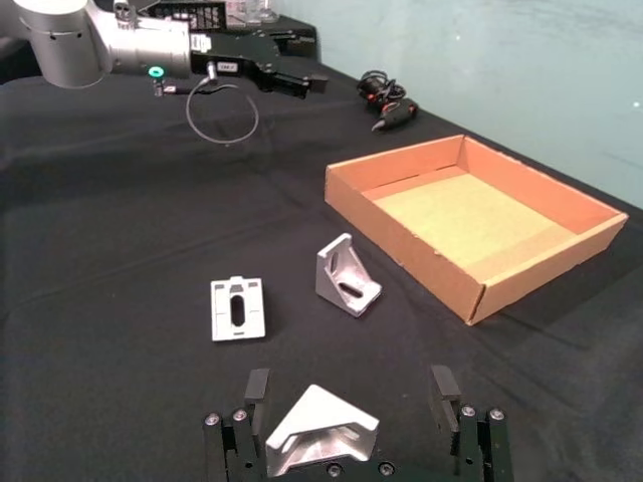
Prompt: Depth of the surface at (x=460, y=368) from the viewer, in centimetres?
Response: 26.3

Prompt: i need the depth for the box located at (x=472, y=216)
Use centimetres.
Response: 41.6

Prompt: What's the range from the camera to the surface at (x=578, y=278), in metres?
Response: 0.346

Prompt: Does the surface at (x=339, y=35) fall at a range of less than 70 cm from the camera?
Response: nope

